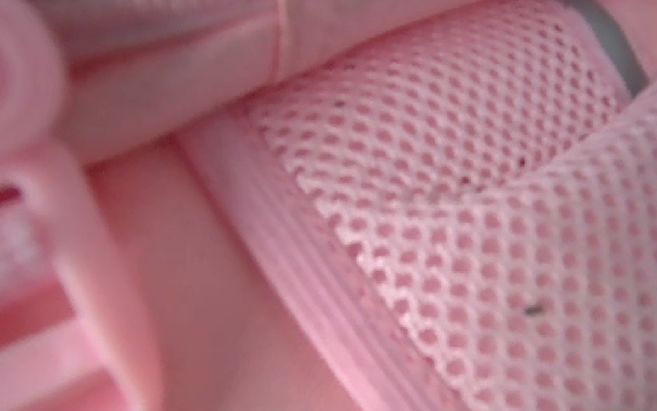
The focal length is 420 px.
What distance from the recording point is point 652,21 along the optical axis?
2.90 inches

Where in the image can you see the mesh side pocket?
[511, 274]

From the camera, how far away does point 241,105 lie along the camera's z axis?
0.063 meters

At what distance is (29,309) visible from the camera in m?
0.050

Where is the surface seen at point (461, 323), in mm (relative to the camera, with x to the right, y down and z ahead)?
(17, 14, 51)

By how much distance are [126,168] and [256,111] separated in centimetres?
1.7

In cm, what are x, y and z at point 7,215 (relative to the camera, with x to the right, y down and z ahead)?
(-3.1, 0.1, 4.9)

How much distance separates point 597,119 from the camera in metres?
0.065

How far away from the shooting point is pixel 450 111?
0.062 m

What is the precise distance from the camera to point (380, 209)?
5.6 centimetres

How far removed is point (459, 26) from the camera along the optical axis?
7.0cm

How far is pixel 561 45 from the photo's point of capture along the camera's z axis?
0.069 m

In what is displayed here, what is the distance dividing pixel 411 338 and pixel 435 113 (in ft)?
0.100

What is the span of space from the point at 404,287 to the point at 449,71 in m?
0.032
